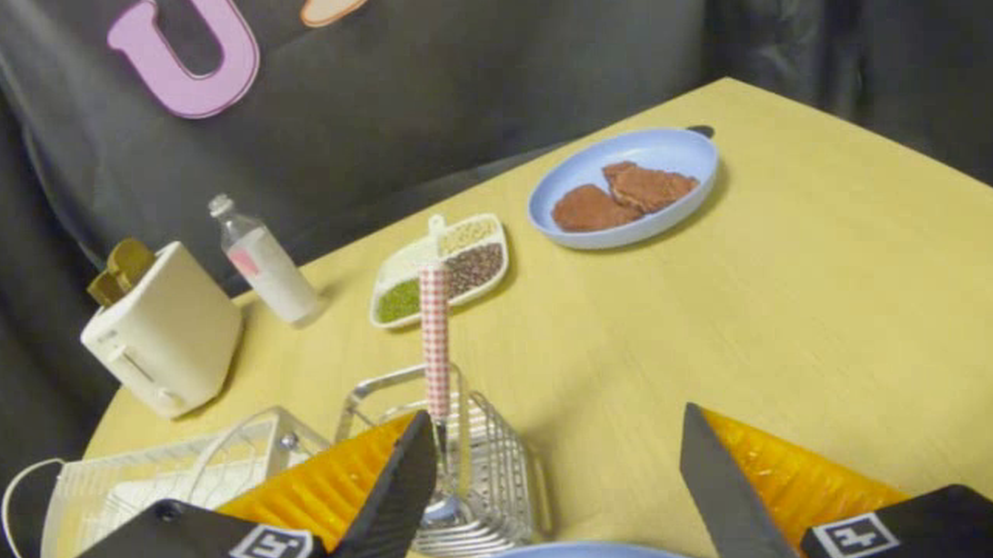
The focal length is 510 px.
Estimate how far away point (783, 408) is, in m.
0.26
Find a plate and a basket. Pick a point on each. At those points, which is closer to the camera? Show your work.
Plate: pixel (679, 152), depth ≈ 53.3 cm
Basket: pixel (486, 515), depth ≈ 19.7 cm
Depths: 19.7 < 53.3
Closer: basket
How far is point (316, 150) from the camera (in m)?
0.80
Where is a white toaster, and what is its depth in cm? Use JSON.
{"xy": [163, 333], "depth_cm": 44.5}
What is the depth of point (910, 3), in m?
0.61
